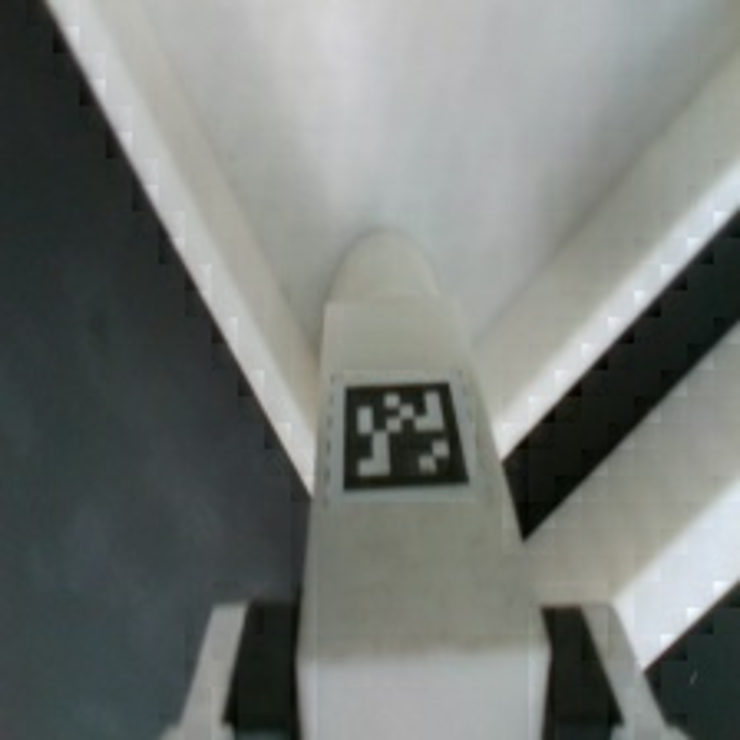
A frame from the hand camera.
What's the distance to the spot at pixel (302, 77) from the camera position?
A) 13.3 cm
B) 22.2 cm
Answer:
A
Depth reading at the spot at pixel (246, 242)?
A) 7.3 cm
B) 13.6 cm
C) 25.4 cm
D) 3.9 cm
Answer:
B
What's the depth of the spot at pixel (381, 550) in this frame?
A) 6.8 cm
B) 13.5 cm
C) 26.8 cm
D) 3.4 cm
Answer:
A
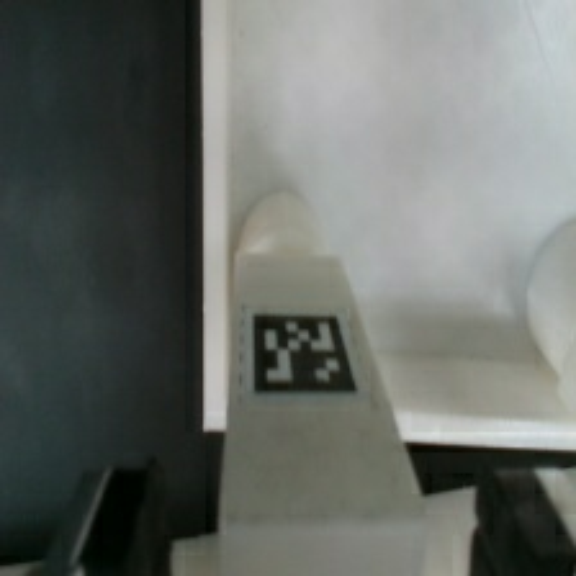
What's the distance to the spot at pixel (55, 119) from the camera position?
A) 57.3 cm
B) 28.3 cm
C) 6.9 cm
D) 14.0 cm
Answer:
D
Depth reading at the spot at pixel (204, 502)?
A) 3.9 cm
B) 1.8 cm
C) 18.0 cm
D) 8.4 cm
Answer:
C
What's the depth of the spot at pixel (417, 232) in this frame?
A) 15.5 cm
B) 27.8 cm
Answer:
A
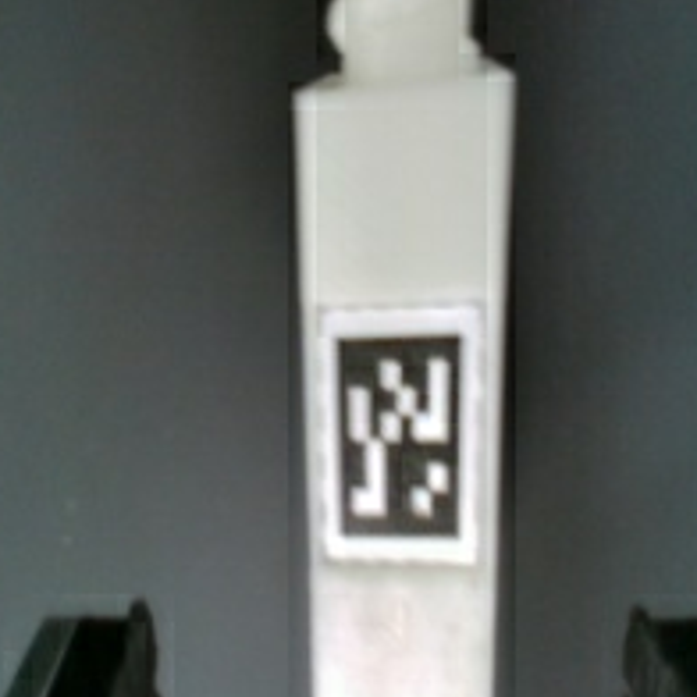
What's the distance to the spot at pixel (264, 460) from the camera position?
A) 6.2 cm
B) 12.9 cm
Answer:
B
Depth reading at the spot at pixel (648, 403)?
A) 5.6 cm
B) 11.6 cm
Answer:
B
What's the depth of the spot at pixel (410, 368) in this frame?
A) 6.0 cm
B) 8.9 cm
Answer:
B
